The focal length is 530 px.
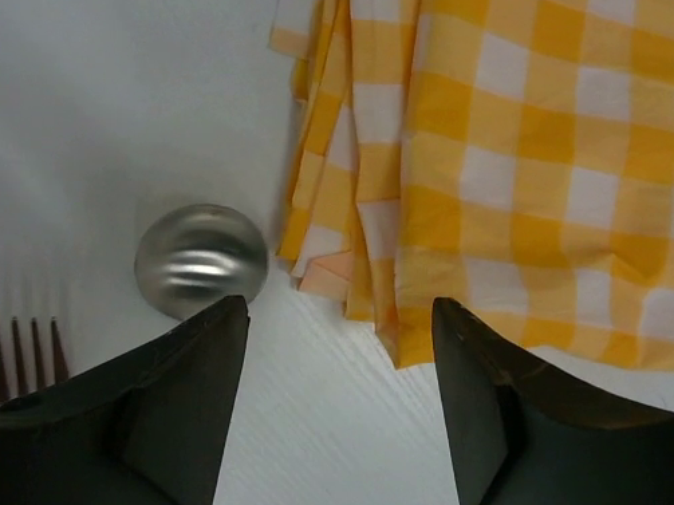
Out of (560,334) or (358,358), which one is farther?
(358,358)

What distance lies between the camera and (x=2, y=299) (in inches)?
7.57

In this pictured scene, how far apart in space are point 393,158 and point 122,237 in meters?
0.110

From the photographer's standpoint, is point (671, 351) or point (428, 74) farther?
point (671, 351)

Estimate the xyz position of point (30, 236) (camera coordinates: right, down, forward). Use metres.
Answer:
(-0.110, -0.006, 0.193)

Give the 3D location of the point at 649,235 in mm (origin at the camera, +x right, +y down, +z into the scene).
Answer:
(142, -8, 229)

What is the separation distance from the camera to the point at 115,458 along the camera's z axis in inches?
2.75

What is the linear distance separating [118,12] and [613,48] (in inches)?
8.42

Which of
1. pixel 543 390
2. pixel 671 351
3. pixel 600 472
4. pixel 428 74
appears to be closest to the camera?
pixel 600 472

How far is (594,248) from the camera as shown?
0.225 m

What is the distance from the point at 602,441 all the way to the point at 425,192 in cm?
16.7

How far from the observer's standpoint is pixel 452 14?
0.701 feet

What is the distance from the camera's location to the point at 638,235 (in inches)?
9.02

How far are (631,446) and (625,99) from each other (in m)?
0.233

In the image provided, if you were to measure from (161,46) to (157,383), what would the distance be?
6.24 inches

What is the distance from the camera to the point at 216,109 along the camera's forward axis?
20.9cm

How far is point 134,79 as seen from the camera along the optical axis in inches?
7.86

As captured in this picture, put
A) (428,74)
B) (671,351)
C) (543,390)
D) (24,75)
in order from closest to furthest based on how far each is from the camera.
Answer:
(543,390), (24,75), (428,74), (671,351)

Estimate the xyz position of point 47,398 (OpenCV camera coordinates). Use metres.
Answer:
(-0.041, 0.021, 0.076)

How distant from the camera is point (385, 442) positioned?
244mm

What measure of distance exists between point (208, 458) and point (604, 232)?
0.195 meters

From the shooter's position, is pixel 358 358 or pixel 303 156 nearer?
pixel 303 156

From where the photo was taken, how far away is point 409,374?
24.5cm
